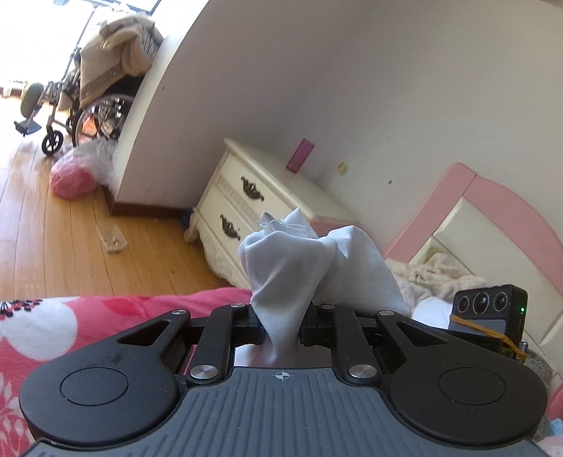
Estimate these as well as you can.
Distance from camera to the spot at pixel (214, 372): does it exceed 1.1 inches? Reply YES or NO.
YES
Please compute the straight-line distance between the white garment at pixel (297, 268) and the pink headboard at pixel (498, 210). No need to be exact.
My estimate is 40 inches.
Is the gap between the camera and the pink headboard at pixel (498, 210) smaller than 10 inches? Reply YES or NO.
NO
What distance is there between the pink bag at pixel (73, 178) and the cream nightstand at pixel (254, 196)? No need to be exact.
Looks like 34 inches.
